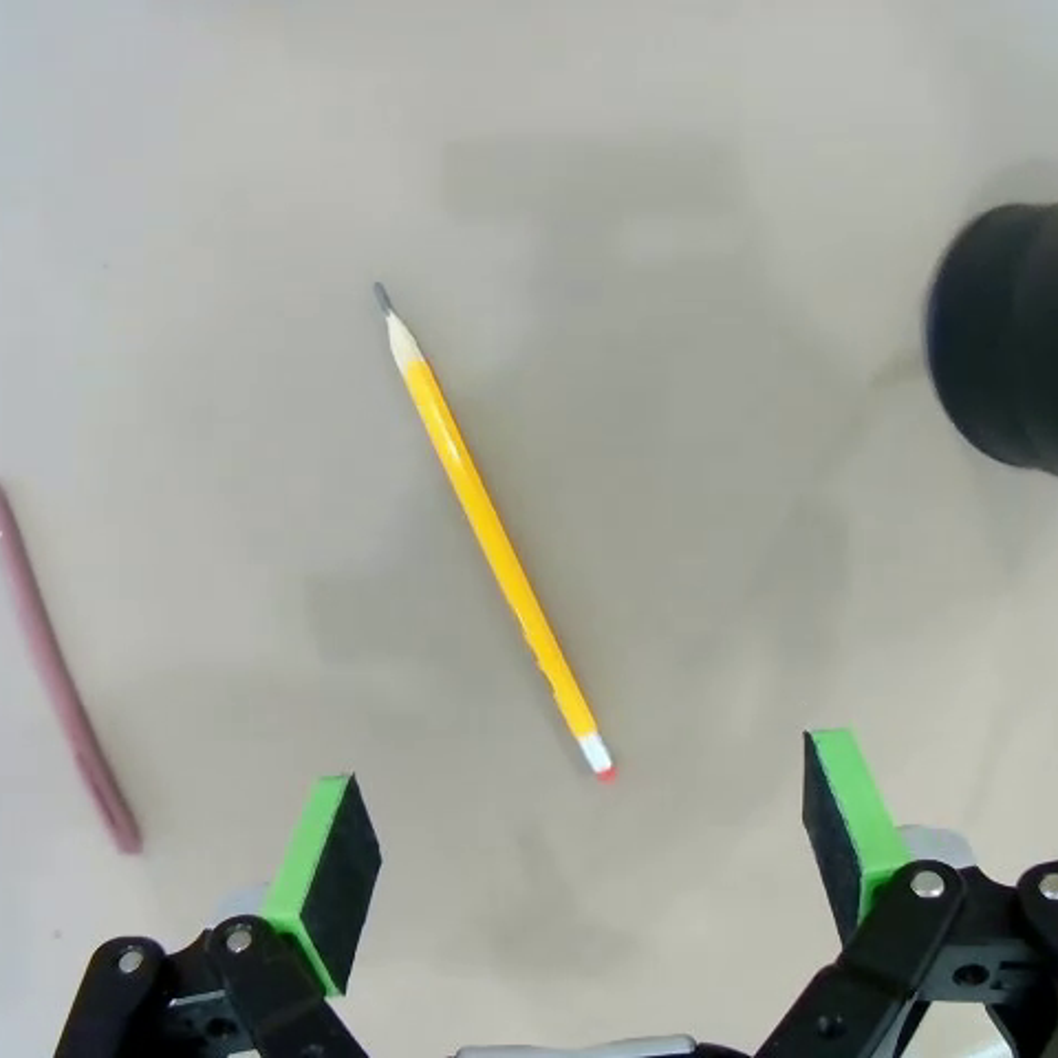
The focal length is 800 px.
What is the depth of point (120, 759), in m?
0.247
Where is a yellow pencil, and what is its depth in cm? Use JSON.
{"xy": [430, 406], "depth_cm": 21.2}
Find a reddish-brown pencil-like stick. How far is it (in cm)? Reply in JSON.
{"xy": [34, 618], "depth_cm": 22.9}
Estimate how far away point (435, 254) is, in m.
0.206
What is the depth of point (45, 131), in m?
0.189
